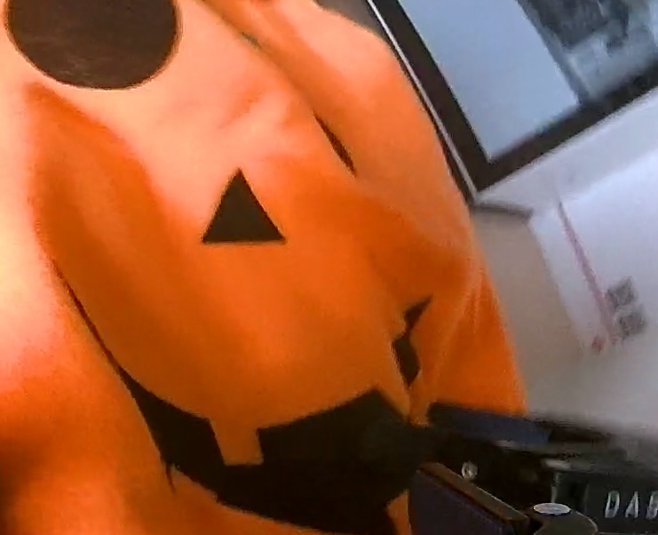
Quick one: depth of the surface at (649, 248)?
1: 14.5 centimeters 2: 28.9 centimeters 3: 7.2 centimeters 4: 57.8 centimeters
4
How far is the surface at (455, 81) from me, looking through this camera?
1: 205.4 centimeters 2: 126.2 centimeters 3: 77.5 centimeters 4: 47.6 centimeters
4
How much distance separates the camera from the surface at (653, 307)?
1: 40.7 centimeters 2: 81.2 centimeters 3: 57.5 centimeters
3
the surface at (500, 17) or the surface at (449, 443) nearer to camera
1: the surface at (449, 443) 2: the surface at (500, 17)
1
Depth reading at the surface at (610, 67)?
1: 41.1 centimeters 2: 21.9 centimeters
1
So how far away from us is the surface at (598, 110) in this picture?
1: 41.8 centimeters 2: 23.5 centimeters 3: 74.3 centimeters 4: 13.2 centimeters
1
